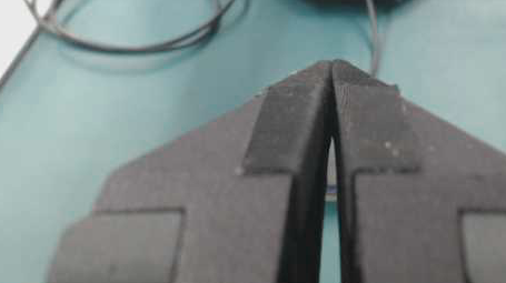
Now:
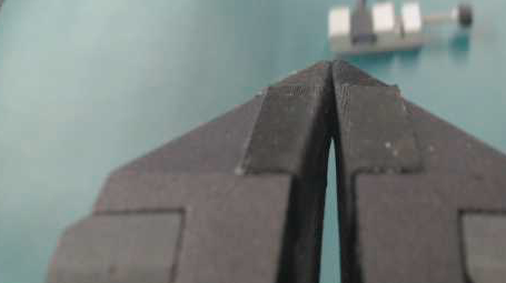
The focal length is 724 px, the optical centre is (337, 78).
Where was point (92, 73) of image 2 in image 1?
[67, 193]
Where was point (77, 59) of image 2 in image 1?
[54, 177]
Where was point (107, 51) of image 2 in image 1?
[85, 173]
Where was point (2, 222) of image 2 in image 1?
out of view
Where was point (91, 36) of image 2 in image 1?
[71, 156]
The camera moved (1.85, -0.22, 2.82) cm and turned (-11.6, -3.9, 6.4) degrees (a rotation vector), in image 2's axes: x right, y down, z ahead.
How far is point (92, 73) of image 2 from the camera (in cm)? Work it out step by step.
Match in image 1: (67, 193)
Lens distortion: small
Without the rotation = (67, 193) rotated by (11.6, 3.9, -6.4) degrees = (131, 70)
Shift in x = 131 − 92 = 39 px
Pixels from centre = 131 − 337 = -206 px
Depth = (focal length × move right − pixels from centre × move ahead) / shift = (724 × 1.85 − (-206) × 2.82) / 39 = (1339.4 − (-580.92)) / 39 = 1920.32 / 39 = 49.2 cm
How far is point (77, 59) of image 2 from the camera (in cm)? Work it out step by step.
Match in image 1: (54, 177)
Lens distortion: small
Without the rotation = (54, 177) rotated by (11.6, 3.9, -6.4) degrees = (116, 57)
Shift in x = 116 − 77 = 39 px
Pixels from centre = 116 − 337 = -221 px
Depth = (focal length × move right − pixels from centre × move ahead) / shift = (724 × 1.85 − (-221) × 2.82) / 39 = (1339.4 − (-623.22)) / 39 = 1962.62 / 39 = 50.3 cm
